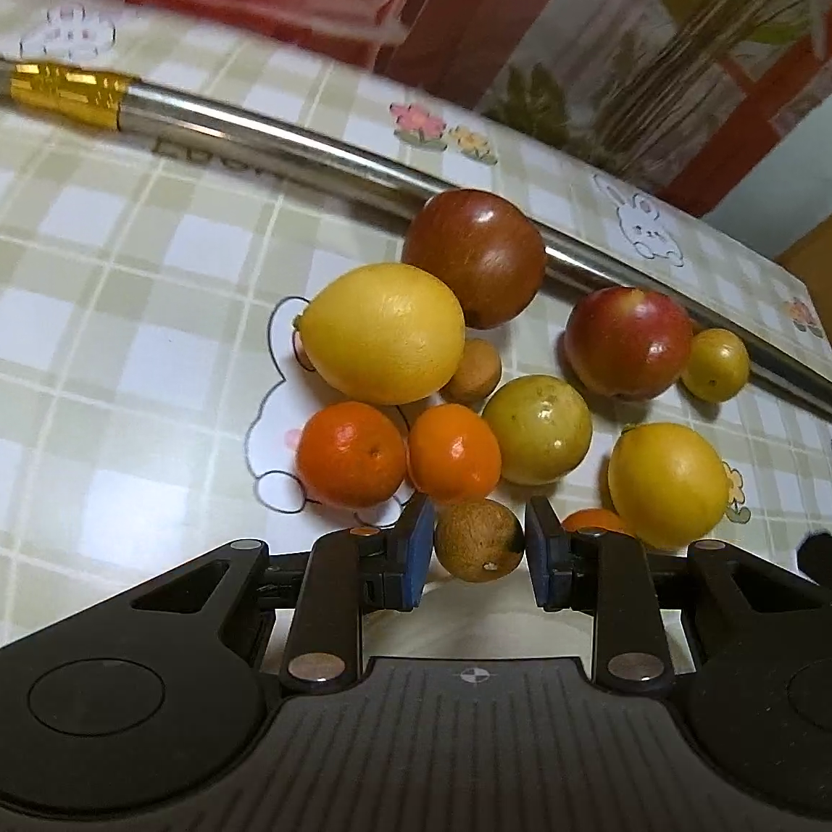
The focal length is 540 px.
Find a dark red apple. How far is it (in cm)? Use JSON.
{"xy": [475, 267], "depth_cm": 20.9}
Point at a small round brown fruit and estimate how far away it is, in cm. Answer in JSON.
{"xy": [479, 541], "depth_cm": 13.0}
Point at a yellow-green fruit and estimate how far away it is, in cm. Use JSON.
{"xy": [538, 430], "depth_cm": 19.7}
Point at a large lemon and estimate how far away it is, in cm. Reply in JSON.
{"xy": [385, 334], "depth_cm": 17.6}
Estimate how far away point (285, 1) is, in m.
0.402
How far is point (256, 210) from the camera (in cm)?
22.5
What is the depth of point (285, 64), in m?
0.293
